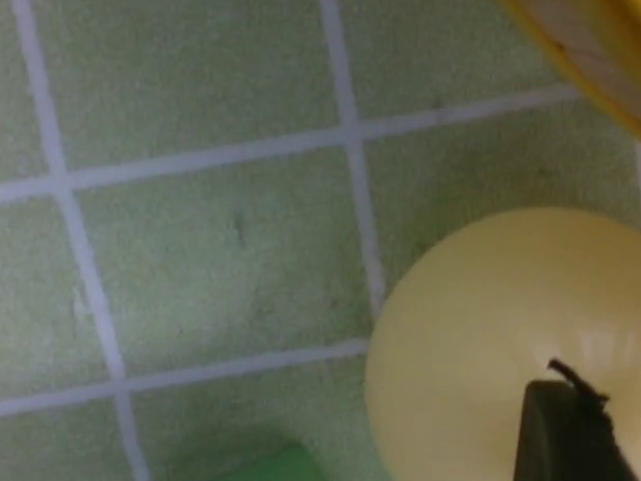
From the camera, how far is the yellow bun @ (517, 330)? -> From the viewpoint of this photo, the yellow bun @ (517, 330) is 12.7 cm away.
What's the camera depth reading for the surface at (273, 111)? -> The image puts the surface at (273, 111) at a depth of 15.2 cm.
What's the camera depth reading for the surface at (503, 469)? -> The estimated depth of the surface at (503, 469) from the camera is 13.3 cm.
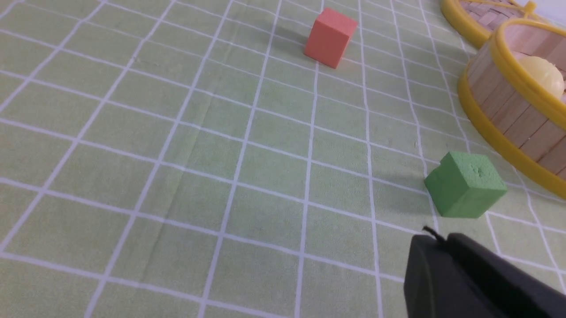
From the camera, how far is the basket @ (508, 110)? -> From the viewpoint of this photo, the basket @ (508, 110) is 35.7 cm away.
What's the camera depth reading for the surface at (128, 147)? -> The image puts the surface at (128, 147) at a depth of 24.5 cm.
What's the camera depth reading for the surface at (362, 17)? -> The estimated depth of the surface at (362, 17) from the camera is 48.3 cm.
